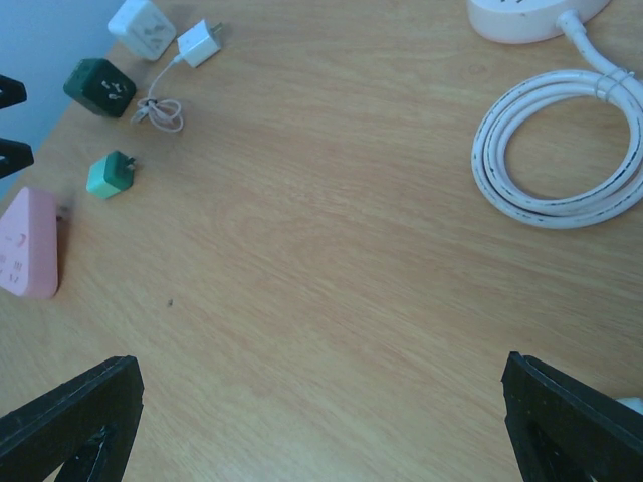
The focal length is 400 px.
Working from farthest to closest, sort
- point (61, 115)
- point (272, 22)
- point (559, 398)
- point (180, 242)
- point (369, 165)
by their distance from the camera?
1. point (61, 115)
2. point (272, 22)
3. point (180, 242)
4. point (369, 165)
5. point (559, 398)

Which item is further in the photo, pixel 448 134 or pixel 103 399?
pixel 448 134

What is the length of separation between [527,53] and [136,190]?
398mm

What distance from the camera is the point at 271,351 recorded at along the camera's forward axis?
282mm

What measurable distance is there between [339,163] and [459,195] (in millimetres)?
103

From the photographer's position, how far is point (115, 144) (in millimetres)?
506

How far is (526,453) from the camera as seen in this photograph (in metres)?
0.083

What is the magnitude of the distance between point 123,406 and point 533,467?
0.089 m

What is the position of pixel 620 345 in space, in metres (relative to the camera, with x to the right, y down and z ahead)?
(0.150, 0.054, 0.194)

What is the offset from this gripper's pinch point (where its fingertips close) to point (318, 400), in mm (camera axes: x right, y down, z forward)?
(0, 70, 157)

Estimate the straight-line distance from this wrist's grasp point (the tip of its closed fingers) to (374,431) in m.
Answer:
0.159

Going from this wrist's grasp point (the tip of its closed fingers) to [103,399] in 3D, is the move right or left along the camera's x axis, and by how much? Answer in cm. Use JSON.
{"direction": "left", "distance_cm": 4.4}

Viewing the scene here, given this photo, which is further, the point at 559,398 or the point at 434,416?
the point at 434,416

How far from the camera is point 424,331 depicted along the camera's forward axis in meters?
0.240

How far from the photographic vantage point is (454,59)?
0.312 metres

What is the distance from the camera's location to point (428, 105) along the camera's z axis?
1.003 ft

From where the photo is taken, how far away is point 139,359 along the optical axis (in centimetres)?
33.7

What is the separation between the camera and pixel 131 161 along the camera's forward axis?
1.463ft

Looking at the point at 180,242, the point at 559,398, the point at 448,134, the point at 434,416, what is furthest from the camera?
the point at 180,242

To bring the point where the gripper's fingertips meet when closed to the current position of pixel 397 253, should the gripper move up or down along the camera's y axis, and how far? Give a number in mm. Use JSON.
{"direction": "up", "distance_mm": 23}

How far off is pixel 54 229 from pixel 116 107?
179mm

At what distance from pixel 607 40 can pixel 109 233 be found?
0.474 m

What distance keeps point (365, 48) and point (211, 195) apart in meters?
0.199

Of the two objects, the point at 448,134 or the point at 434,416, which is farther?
the point at 448,134

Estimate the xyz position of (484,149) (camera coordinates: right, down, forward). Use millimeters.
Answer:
(108, -58, 256)

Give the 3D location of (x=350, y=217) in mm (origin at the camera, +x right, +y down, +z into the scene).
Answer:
(24, -16, 297)

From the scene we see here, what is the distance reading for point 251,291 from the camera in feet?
1.022
